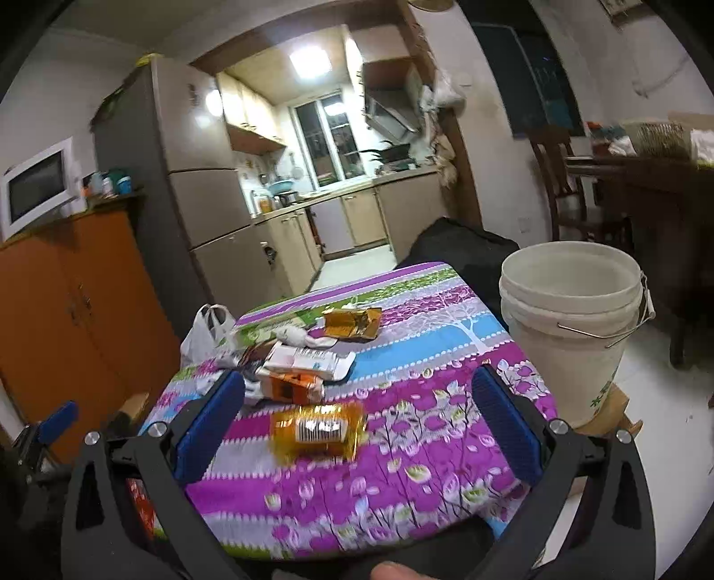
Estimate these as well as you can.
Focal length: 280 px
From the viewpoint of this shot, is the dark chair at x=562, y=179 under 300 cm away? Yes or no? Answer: Yes.
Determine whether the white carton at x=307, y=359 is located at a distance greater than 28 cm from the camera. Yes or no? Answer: Yes.
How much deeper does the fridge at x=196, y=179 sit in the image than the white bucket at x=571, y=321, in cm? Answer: 77 cm.
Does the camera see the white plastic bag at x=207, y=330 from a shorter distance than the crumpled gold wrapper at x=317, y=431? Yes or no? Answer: No.
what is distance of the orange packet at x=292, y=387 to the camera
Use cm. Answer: 33 cm.
